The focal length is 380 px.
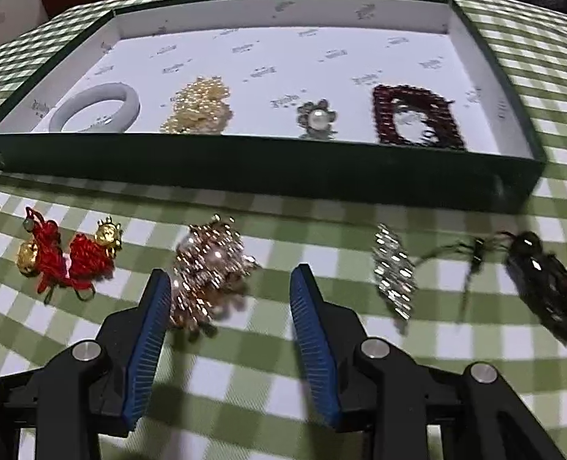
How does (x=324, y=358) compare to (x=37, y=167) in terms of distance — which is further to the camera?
(x=37, y=167)

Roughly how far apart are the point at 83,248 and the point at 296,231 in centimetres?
9.6

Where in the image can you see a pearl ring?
(317, 120)

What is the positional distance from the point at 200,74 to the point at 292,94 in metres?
0.08

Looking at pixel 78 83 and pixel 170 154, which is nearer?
pixel 170 154

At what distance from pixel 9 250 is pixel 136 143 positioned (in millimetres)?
98

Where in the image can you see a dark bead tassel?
(552, 294)

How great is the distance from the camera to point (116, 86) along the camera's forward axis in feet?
0.79

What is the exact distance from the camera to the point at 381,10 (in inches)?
10.76

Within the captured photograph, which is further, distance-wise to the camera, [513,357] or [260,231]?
[260,231]

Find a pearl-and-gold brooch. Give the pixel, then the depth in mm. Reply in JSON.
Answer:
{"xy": [210, 270], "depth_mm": 139}

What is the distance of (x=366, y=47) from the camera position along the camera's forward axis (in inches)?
10.36

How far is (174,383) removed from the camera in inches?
4.91

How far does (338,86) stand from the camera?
0.754ft

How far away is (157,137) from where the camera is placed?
15.5cm

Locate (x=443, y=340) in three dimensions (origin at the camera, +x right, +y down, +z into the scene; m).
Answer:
(0.061, 0.042, 0.128)

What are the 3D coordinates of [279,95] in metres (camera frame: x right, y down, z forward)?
(-0.001, -0.085, 0.228)

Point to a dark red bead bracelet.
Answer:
(418, 123)

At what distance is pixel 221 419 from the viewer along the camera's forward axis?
0.382 ft

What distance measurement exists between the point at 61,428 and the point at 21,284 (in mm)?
133

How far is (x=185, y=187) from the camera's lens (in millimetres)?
185
